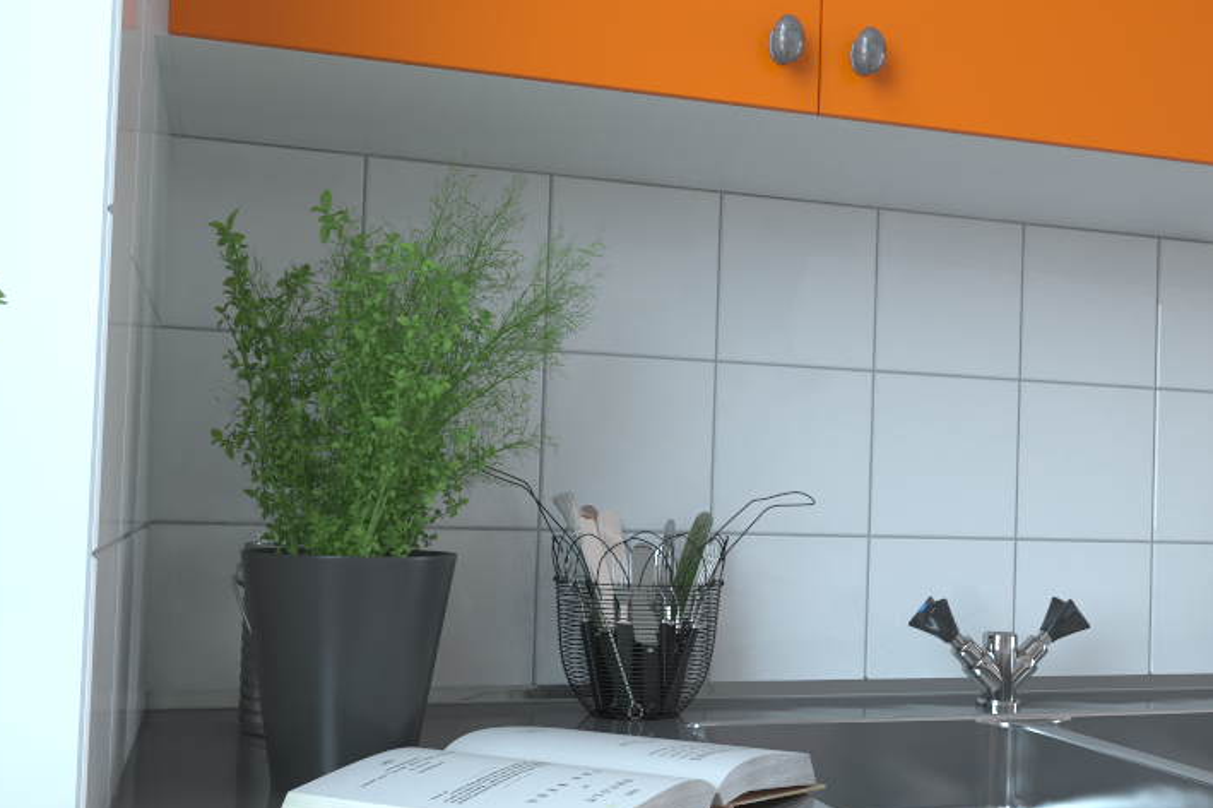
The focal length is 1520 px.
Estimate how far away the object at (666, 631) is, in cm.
152.0
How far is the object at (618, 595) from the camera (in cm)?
154.5
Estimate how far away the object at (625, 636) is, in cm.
151.6
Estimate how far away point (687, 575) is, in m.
1.525
